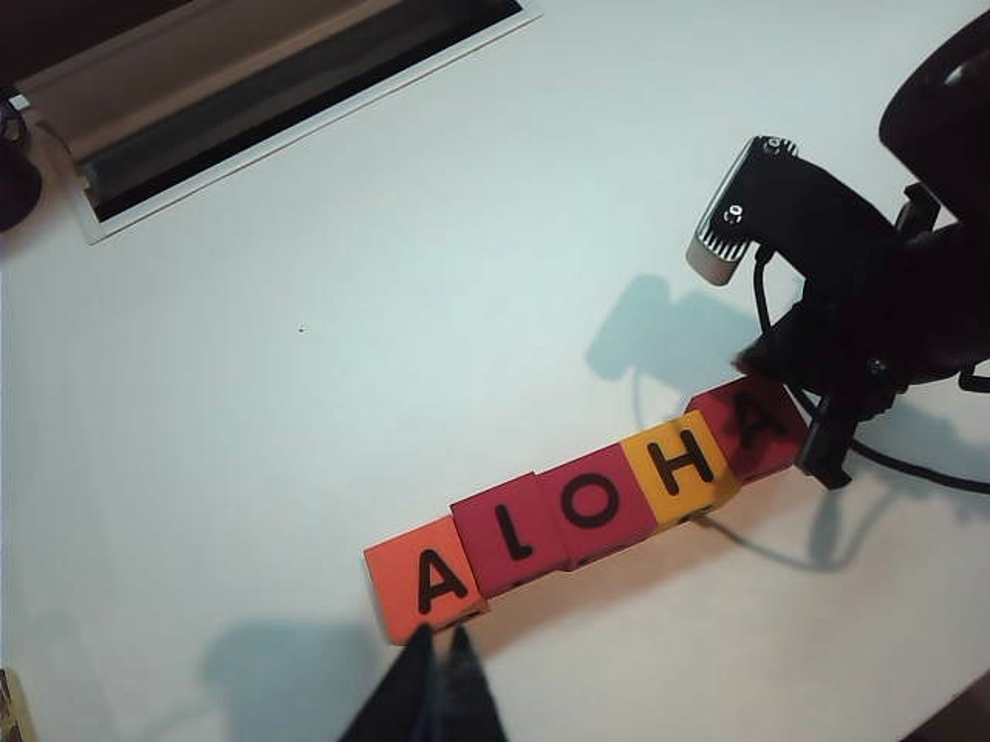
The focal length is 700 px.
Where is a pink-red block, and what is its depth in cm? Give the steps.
Pixel: (758, 425)
Edges: (726, 385), (786, 468)
Size in the image = sqrt((786 - 726)**2 + (468 - 385)**2) = 102 px
Real size ~ 5.5 cm
Depth = focal length * real size / size in the image = 700 * 5.5 / 102 = 37.7 cm
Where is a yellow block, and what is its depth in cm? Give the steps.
Pixel: (678, 462)
Edges: (662, 424), (700, 510)
Size in the image = sqrt((700 - 662)**2 + (510 - 424)**2) = 94 px
Real size ~ 5.1 cm
Depth = focal length * real size / size in the image = 700 * 5.1 / 94 = 38.0 cm
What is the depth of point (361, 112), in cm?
55.7
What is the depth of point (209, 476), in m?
0.45
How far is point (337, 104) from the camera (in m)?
0.56
